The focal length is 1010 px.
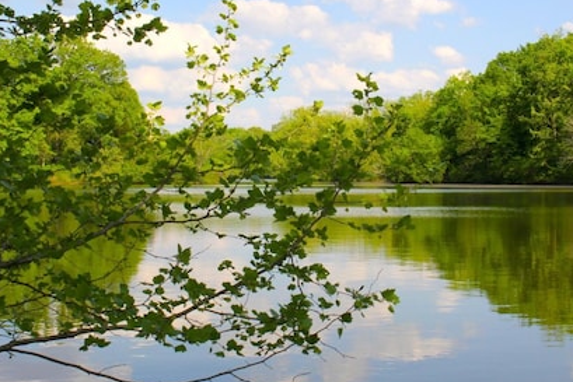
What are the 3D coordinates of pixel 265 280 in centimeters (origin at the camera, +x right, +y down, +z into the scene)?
(-9, 39, 441)

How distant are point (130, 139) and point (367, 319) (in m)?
7.58

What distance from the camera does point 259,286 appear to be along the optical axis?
4377 millimetres

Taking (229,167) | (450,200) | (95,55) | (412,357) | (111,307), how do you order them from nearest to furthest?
(111,307), (229,167), (412,357), (450,200), (95,55)

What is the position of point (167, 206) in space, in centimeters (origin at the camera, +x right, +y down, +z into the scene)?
(-53, 7, 452)

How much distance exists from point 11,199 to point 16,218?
101 millimetres

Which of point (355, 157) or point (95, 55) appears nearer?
point (355, 157)

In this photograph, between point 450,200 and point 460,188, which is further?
point 460,188

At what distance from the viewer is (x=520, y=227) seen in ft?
91.6

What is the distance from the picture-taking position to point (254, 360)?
31.7 feet

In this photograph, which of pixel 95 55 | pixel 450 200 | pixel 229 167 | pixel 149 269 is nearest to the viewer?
pixel 229 167

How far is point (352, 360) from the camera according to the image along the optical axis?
9.67m

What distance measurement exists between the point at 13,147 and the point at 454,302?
10.2 metres

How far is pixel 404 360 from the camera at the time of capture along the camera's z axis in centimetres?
966

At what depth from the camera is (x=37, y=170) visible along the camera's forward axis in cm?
412

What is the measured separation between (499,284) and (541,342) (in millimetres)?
5013

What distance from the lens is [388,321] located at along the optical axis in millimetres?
12031

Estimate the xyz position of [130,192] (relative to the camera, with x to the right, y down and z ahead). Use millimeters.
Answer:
(-741, 6, 4834)

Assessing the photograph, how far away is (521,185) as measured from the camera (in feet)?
254

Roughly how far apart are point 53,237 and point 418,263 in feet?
48.2

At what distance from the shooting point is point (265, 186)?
439 centimetres

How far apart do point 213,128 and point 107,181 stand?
647 millimetres

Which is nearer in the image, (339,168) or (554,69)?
(339,168)
